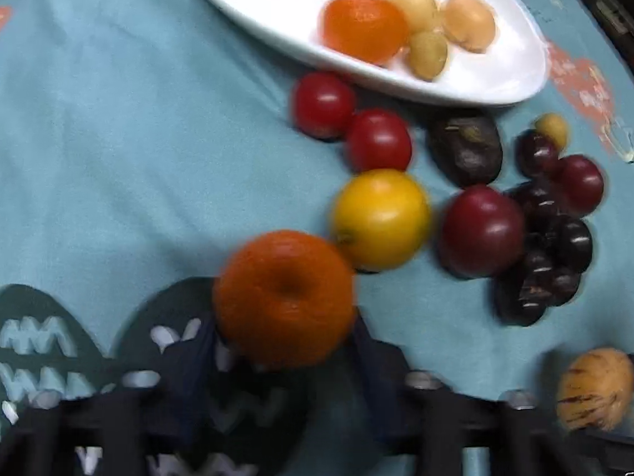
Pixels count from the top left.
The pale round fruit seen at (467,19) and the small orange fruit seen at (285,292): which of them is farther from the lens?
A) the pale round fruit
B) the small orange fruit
A
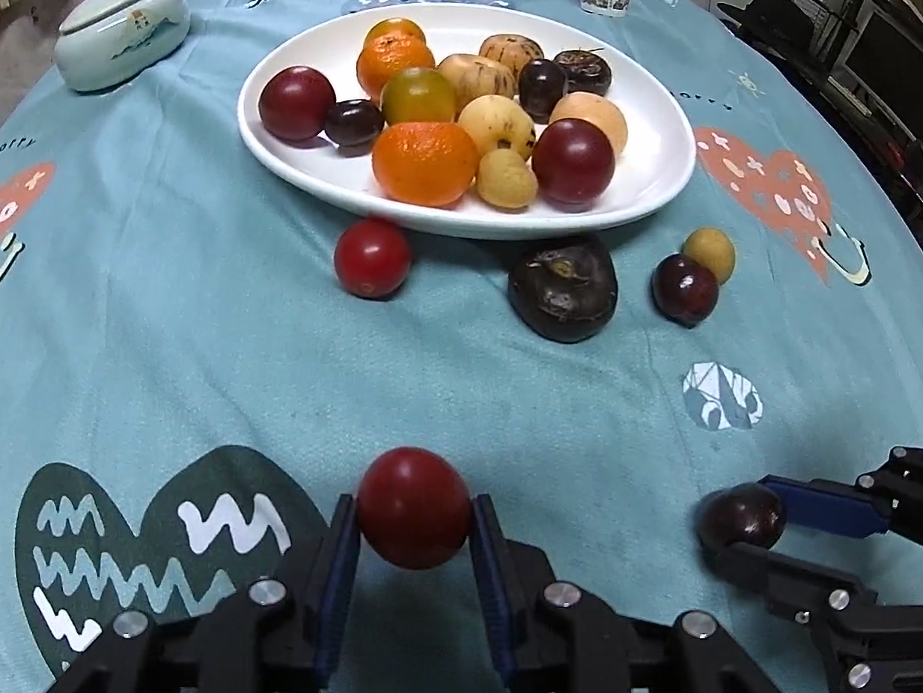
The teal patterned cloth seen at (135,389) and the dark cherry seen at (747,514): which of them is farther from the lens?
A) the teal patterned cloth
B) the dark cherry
A
